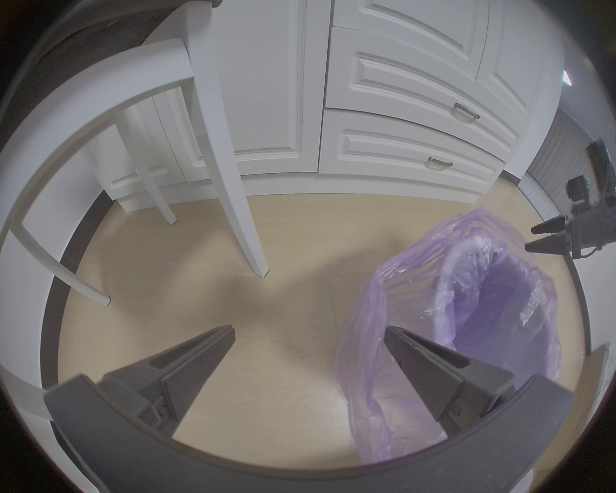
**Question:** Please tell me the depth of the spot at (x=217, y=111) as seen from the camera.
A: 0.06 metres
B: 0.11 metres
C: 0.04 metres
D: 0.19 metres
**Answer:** B: 0.11 metres

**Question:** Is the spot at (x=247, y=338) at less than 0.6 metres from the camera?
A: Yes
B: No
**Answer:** A: Yes

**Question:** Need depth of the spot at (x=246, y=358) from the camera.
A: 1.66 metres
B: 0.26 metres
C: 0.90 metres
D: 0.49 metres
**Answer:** B: 0.26 metres

